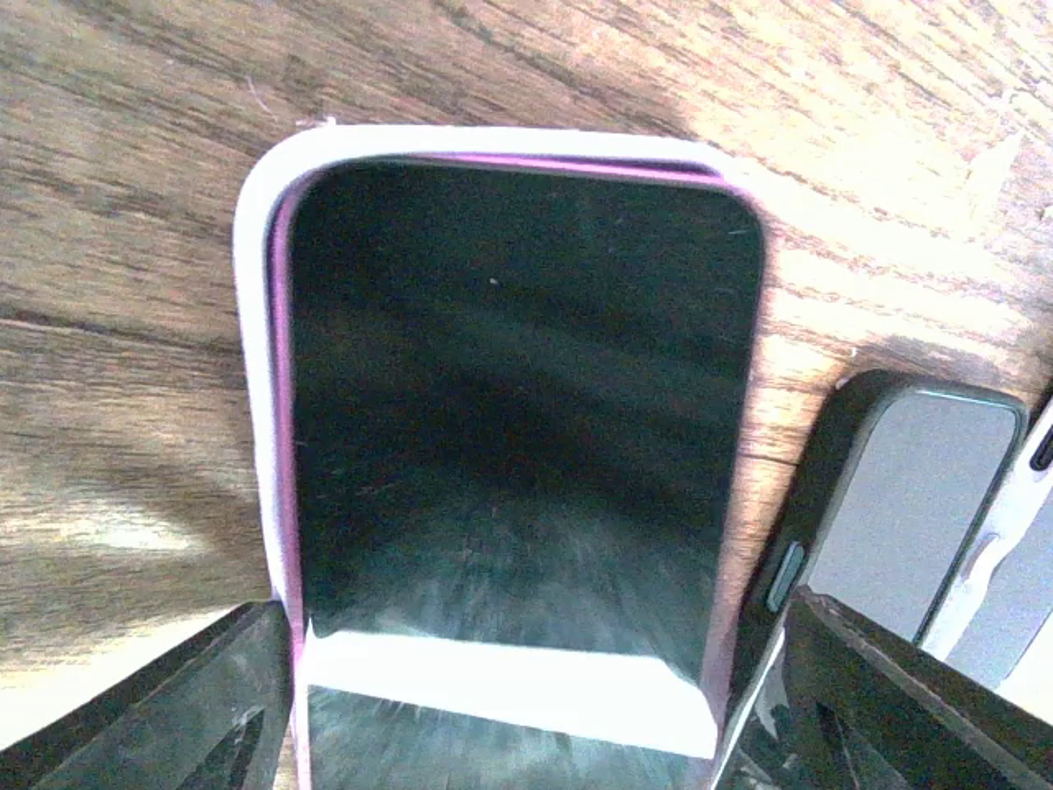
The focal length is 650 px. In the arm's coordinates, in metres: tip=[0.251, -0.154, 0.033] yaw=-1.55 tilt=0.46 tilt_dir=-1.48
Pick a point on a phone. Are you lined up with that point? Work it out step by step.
Phone: at (517, 338)
Where the gripper would land: (484, 558)
Error right in the picture: about 0.008 m
Error up in the picture: about 0.039 m
Picture right, in the arm's axes = (cos(yaw), sin(yaw)) = (cos(-1.55), sin(-1.55)) = (0.021, -1.000)
Picture up, in the arm's axes = (-sin(yaw), cos(yaw)) = (1.000, 0.021)
Move = error right * picture right + error up * picture up = 0.008 * (0.021, -1.000) + 0.039 * (1.000, 0.021) = (0.039, -0.007) m
New position = tip + move = (0.251, -0.154) + (0.039, -0.007) = (0.290, -0.161) m
Length of the move = sqrt(0.039^2 + (-0.007)^2) = 0.040 m
Lined up (within 0.02 m)? 0.040 >= 0.02, so no
